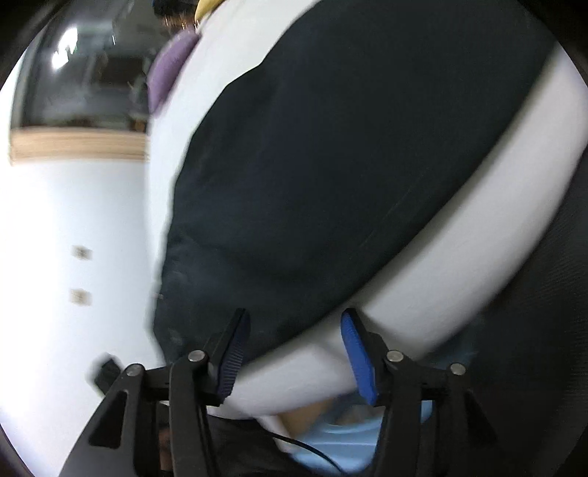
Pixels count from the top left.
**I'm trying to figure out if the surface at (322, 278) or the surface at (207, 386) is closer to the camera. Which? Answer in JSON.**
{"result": "surface at (207, 386)"}

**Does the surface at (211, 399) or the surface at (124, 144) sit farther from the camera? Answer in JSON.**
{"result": "surface at (124, 144)"}

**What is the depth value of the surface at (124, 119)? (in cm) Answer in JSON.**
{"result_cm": 201.7}

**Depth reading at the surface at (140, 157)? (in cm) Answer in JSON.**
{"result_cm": 220.2}

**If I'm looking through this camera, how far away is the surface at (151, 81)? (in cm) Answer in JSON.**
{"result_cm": 59.9}

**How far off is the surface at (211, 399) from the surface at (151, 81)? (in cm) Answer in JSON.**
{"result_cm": 108.5}

